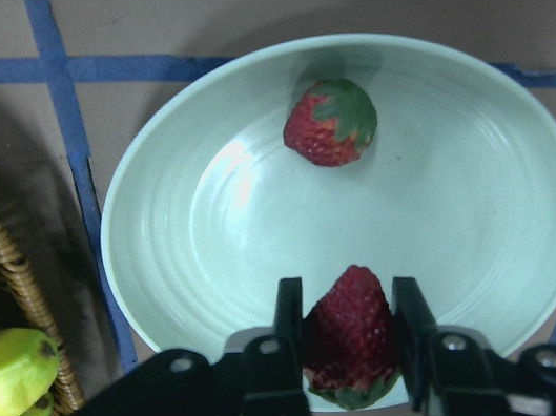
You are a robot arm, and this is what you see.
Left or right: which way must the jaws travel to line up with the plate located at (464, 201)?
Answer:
right
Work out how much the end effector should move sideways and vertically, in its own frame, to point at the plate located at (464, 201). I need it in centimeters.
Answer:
right: 5.1 cm / up: 2.0 cm
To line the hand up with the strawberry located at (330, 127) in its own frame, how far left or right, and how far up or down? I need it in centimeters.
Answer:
left: 0.6 cm / up: 5.6 cm
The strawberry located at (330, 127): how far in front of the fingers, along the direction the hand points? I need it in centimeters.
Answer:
1.5 cm
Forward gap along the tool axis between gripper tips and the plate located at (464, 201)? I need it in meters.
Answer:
0.058 m
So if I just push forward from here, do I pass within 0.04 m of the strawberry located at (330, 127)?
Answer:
nope
